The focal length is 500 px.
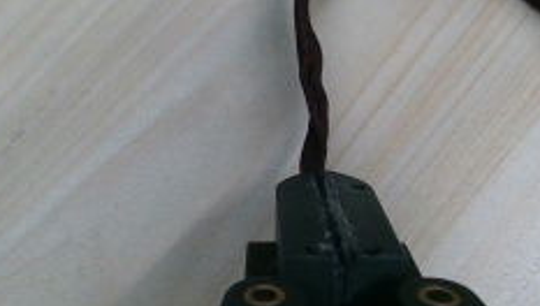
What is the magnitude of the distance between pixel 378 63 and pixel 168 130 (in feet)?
0.181

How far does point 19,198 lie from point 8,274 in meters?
0.019

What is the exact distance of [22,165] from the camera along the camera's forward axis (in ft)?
0.416

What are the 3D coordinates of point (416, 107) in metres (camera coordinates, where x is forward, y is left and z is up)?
(0.124, -0.036, 0.011)

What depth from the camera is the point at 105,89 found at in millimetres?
129

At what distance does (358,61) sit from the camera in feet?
0.417

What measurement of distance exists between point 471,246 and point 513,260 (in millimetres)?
10

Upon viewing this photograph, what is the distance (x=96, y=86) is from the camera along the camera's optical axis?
0.425ft

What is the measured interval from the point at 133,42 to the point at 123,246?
5.2cm

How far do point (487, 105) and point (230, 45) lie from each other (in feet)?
0.215

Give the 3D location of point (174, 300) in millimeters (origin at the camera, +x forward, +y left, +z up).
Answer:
(118, 23, -35)

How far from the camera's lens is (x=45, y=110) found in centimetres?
12.9

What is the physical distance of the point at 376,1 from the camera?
0.426 ft

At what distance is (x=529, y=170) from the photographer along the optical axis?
0.119 metres

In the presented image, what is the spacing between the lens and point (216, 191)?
123 millimetres

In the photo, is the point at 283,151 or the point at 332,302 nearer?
the point at 332,302

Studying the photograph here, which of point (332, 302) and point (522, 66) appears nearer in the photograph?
point (332, 302)

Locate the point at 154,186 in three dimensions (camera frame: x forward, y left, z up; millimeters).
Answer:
(124, 28, -8)

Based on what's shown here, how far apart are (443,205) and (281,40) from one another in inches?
2.25

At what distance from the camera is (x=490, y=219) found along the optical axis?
0.118 m
